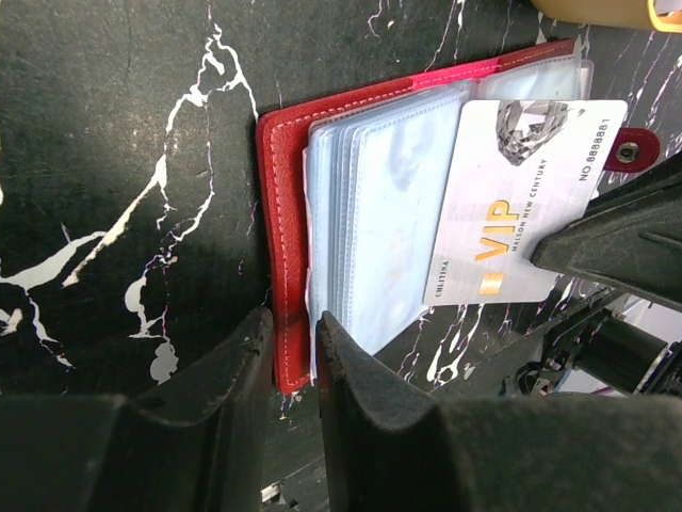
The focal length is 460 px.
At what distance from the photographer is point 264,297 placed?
14.5cm

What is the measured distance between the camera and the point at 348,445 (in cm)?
6.5

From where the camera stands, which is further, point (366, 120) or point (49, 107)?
point (366, 120)

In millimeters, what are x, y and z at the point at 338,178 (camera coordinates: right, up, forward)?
(-1, 21, 126)

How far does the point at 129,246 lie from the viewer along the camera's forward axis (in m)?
0.105

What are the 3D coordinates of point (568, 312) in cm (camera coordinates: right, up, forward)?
(20.1, -5.0, 42.7)

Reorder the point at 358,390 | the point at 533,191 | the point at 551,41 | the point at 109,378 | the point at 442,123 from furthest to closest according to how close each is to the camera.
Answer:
the point at 551,41 > the point at 533,191 > the point at 442,123 > the point at 109,378 > the point at 358,390

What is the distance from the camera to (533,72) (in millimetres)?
177

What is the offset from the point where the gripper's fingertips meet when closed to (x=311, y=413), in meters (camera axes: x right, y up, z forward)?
(0.004, -0.048, 0.048)

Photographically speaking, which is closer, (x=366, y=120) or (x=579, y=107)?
(x=366, y=120)

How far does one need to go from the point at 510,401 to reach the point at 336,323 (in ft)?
0.306

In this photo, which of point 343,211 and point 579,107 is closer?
point 343,211

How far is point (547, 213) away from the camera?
0.580 ft

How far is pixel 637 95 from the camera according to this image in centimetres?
29.5

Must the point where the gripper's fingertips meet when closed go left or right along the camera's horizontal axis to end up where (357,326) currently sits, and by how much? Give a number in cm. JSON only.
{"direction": "right", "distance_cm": 2.2}

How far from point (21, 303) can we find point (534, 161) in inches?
6.23

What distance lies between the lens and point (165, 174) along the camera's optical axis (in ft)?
0.342

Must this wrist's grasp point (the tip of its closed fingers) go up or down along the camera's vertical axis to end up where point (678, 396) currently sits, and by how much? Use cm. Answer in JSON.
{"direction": "down", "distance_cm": 9.6}

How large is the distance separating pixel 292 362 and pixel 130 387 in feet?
0.180

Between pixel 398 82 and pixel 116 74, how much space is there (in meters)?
0.084

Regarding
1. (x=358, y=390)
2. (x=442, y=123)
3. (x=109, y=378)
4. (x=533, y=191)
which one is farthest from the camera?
(x=533, y=191)

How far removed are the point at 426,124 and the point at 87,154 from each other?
0.095 metres

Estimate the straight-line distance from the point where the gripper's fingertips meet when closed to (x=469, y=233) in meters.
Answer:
0.076

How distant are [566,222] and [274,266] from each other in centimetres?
11.4

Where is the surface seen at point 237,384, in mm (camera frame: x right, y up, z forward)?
(-19, -24, 83)

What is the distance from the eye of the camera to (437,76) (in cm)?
15.2

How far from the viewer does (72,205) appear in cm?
9.2
